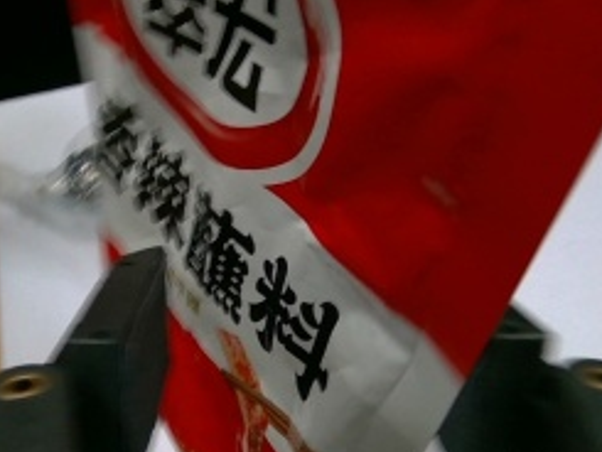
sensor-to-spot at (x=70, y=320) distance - 10.9 inches.
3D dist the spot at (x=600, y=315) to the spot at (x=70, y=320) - 11.1 inches.
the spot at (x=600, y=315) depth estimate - 11.6 inches.
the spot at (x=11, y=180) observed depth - 14.3 inches.
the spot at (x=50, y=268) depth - 12.1 inches.
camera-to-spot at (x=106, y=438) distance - 2.8 inches.
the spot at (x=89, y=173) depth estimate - 14.3 inches.
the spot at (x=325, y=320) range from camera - 3.5 inches.
